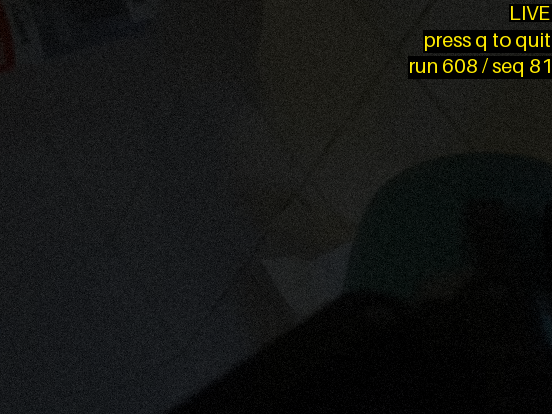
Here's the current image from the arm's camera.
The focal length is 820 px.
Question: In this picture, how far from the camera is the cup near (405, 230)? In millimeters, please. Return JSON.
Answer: {"result_mm": 194}

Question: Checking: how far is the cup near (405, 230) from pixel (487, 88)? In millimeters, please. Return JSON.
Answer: {"result_mm": 183}

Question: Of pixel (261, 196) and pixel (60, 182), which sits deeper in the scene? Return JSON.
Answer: {"result": "pixel (60, 182)"}

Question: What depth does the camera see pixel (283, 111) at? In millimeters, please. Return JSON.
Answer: {"result_mm": 474}

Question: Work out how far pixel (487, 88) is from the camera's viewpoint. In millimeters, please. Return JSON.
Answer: {"result_mm": 356}

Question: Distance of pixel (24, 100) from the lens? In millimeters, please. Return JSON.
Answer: {"result_mm": 383}

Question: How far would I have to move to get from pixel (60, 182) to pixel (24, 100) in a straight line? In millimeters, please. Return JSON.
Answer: {"result_mm": 337}

